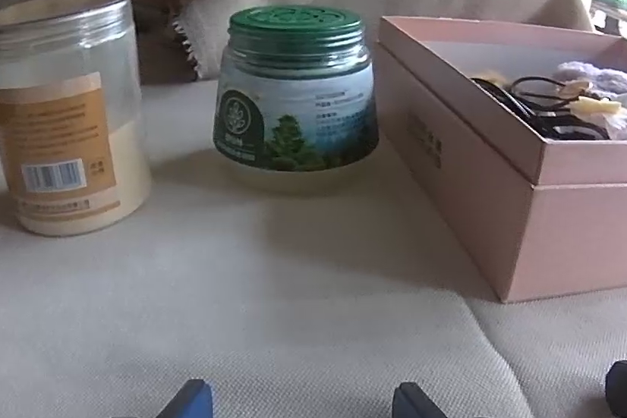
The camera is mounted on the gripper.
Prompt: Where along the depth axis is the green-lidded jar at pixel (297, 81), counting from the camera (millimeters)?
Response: 245

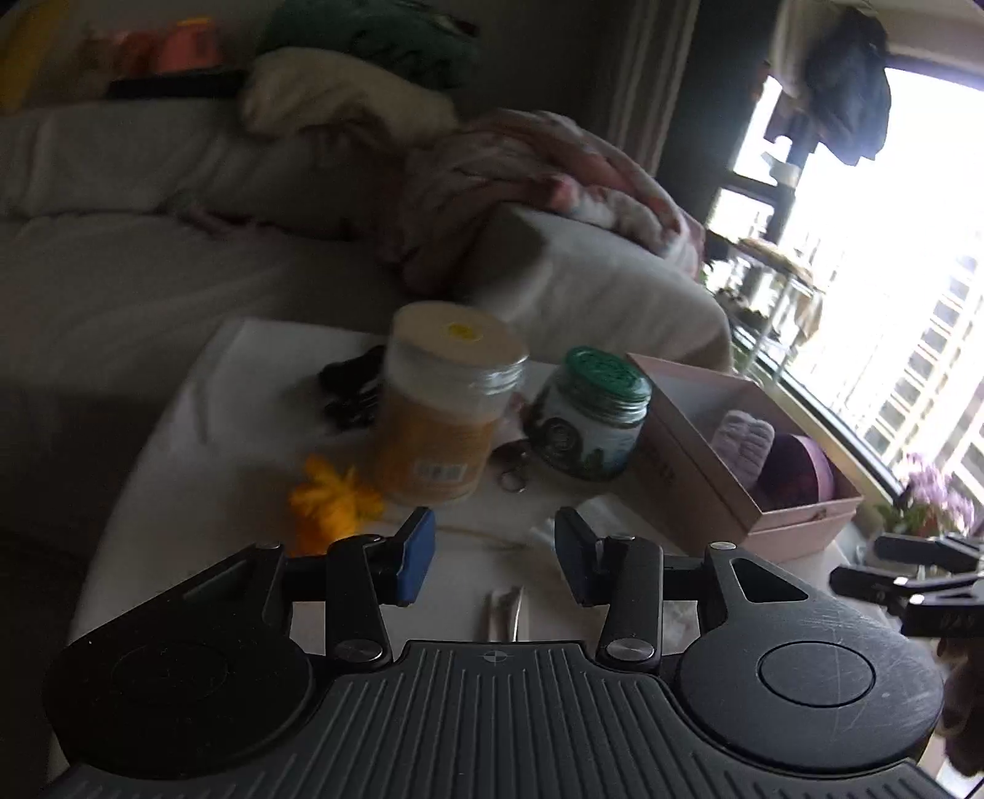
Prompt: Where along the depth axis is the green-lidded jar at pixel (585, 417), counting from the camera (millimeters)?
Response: 293

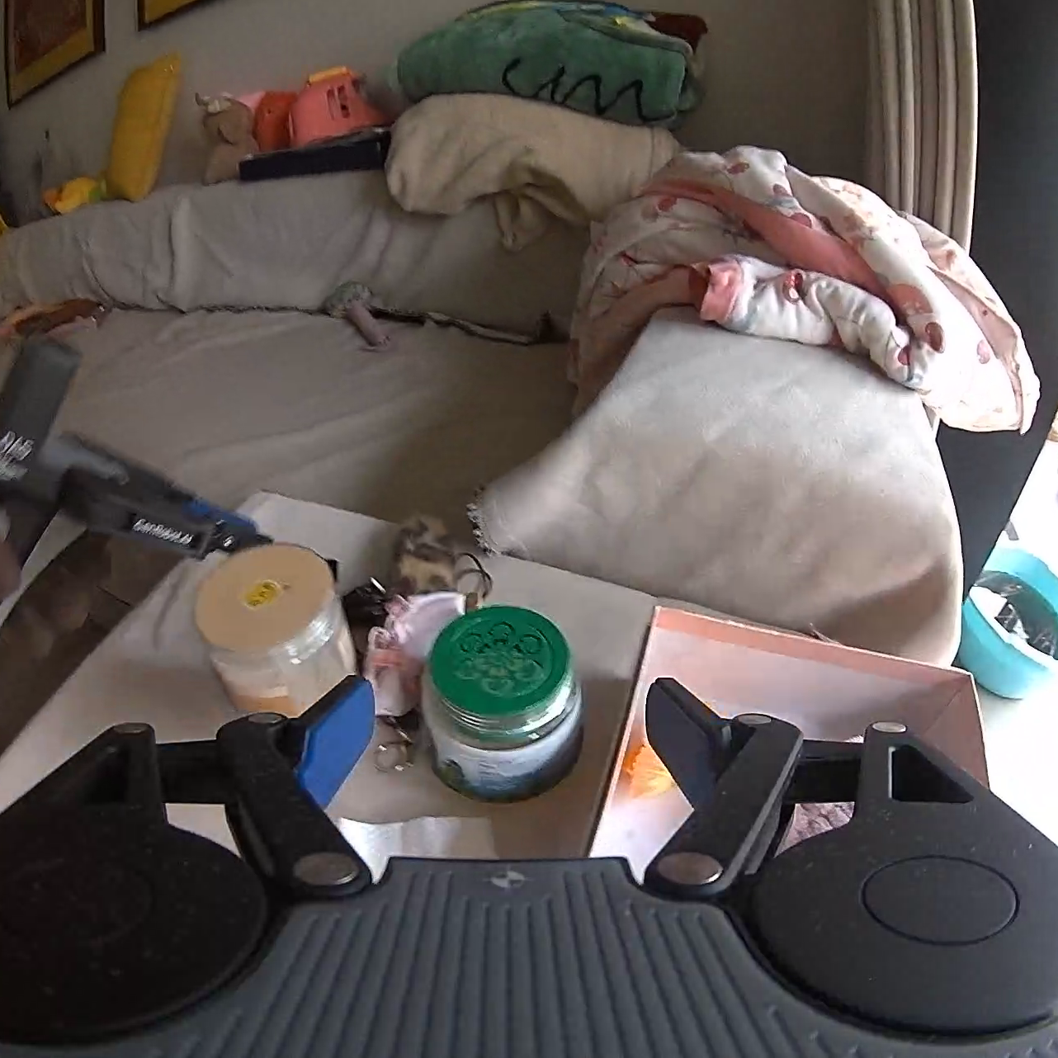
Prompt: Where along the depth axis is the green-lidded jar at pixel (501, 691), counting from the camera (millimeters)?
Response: 265

